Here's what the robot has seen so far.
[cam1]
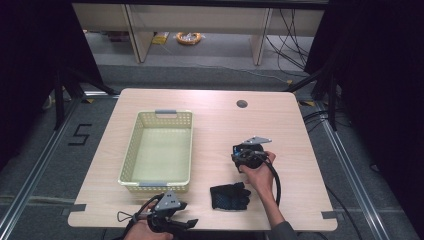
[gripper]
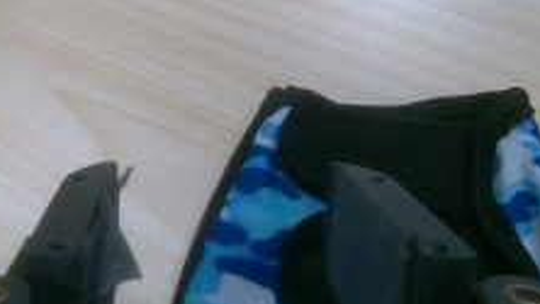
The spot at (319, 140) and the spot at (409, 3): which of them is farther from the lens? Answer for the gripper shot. spot at (409, 3)
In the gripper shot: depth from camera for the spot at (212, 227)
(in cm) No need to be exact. 12
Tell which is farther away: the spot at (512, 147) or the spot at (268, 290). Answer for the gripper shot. spot at (512, 147)
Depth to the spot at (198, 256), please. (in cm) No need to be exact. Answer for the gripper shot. 12
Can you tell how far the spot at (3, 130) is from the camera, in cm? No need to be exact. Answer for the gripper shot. 14
